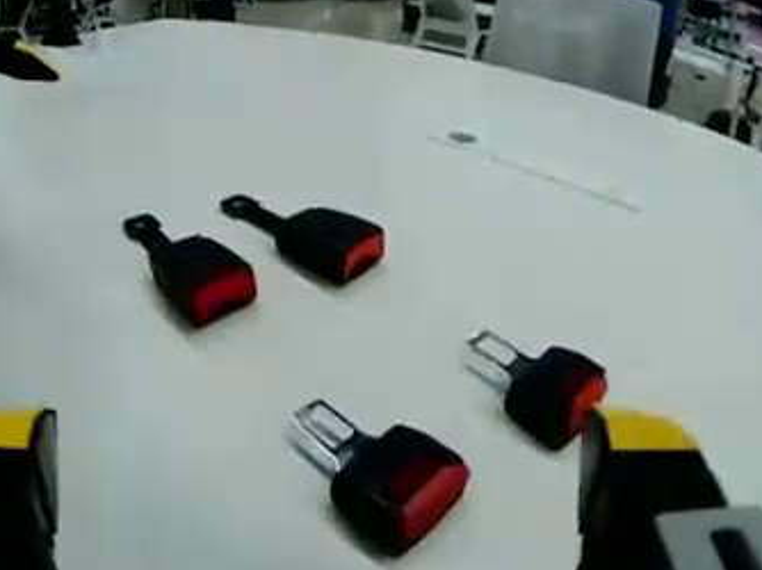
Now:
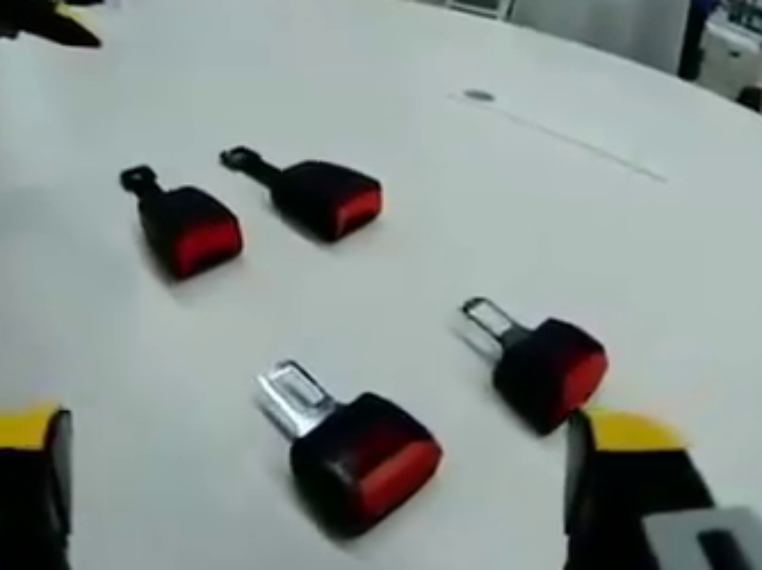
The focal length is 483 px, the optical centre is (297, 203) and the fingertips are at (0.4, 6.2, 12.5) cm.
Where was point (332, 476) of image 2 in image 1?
[374, 504]
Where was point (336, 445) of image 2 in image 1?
[374, 475]
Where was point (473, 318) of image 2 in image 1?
[480, 350]
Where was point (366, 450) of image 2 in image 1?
[403, 477]
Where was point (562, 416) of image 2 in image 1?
[571, 433]
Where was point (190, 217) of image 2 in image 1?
[204, 267]
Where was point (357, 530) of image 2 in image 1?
[399, 551]
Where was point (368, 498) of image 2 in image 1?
[409, 521]
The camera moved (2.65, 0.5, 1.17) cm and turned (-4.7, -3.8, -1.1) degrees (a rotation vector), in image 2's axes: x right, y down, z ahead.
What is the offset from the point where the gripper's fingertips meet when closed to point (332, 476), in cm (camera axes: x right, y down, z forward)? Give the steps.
Same point in image 1: (374, 504)
Lens distortion: too large to triangulate
Estimated depth ≈ 15.7 cm
Right of the camera ≈ 1.3 cm
Down from the camera ≈ 10.1 cm
From the fingertips = (right, down, depth) - fingertips = (1.3, 10.1, 15.7) - (0.4, 6.2, 12.5) = (0.9, 3.9, 3.2) cm
Would the fingertips close on that exact spot? no
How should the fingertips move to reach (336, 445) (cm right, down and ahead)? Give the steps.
Same point in image 1: (374, 475)
Lens distortion: too large to triangulate
Estimated depth ≈ 16.7 cm
Right of the camera ≈ 1.5 cm
Down from the camera ≈ 9.2 cm
From the fingertips = (right, down, depth) - fingertips = (1.5, 9.2, 16.7) - (0.4, 6.2, 12.5) = (1.1, 3.0, 4.2) cm
Would the fingertips close on that exact spot? no
